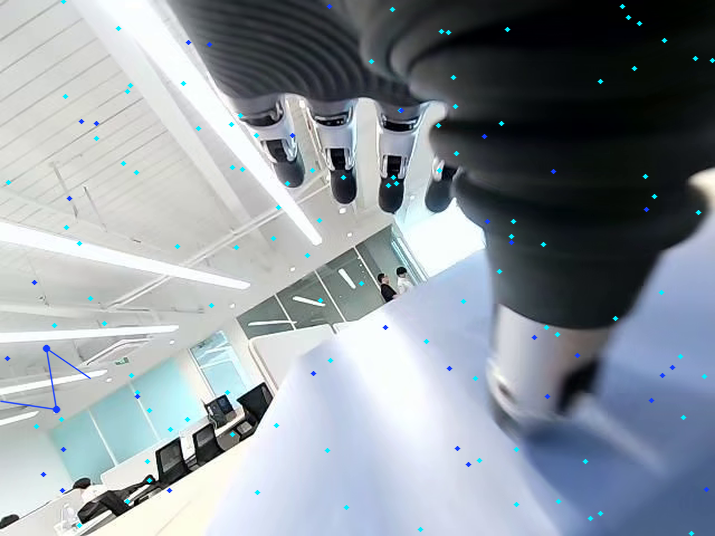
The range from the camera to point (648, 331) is 104 mm.
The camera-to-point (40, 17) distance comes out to 1495 mm.
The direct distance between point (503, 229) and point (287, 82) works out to 62 mm.
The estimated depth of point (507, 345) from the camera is 69 mm.
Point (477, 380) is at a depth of 114 mm.
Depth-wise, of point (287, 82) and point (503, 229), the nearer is point (503, 229).
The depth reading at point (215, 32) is 68 mm.
